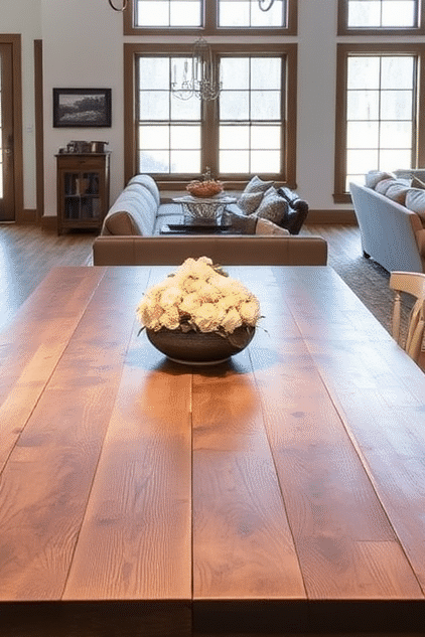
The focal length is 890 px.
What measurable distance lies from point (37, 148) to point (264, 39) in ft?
9.54

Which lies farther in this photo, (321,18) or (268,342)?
(321,18)

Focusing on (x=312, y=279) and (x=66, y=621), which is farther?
(x=312, y=279)

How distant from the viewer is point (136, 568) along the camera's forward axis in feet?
4.59

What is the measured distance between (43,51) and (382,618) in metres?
9.33

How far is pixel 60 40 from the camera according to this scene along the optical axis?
9719 mm

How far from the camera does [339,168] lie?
33.5ft

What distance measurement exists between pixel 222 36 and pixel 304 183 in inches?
77.1

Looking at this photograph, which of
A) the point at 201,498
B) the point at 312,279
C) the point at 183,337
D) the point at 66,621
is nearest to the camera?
the point at 66,621

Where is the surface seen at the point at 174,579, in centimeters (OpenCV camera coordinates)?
(-6, 37, 137)

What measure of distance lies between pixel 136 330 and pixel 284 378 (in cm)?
63

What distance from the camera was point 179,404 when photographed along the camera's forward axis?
2114mm

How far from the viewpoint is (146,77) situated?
10.00 meters

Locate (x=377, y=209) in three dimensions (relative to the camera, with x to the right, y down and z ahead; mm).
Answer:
(1296, -866, 6961)

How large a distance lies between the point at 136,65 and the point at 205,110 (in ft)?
3.13

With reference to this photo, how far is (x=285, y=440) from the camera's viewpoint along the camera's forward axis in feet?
6.22

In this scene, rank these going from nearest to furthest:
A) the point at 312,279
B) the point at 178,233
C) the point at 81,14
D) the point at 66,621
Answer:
the point at 66,621
the point at 312,279
the point at 178,233
the point at 81,14

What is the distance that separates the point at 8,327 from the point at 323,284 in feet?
4.21

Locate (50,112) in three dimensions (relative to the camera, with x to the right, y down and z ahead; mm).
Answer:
(-1859, -2372, 9942)

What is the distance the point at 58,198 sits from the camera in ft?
32.0

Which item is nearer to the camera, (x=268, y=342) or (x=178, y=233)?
(x=268, y=342)

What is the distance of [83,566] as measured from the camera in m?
1.40

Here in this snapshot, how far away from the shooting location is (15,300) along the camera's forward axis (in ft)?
21.4
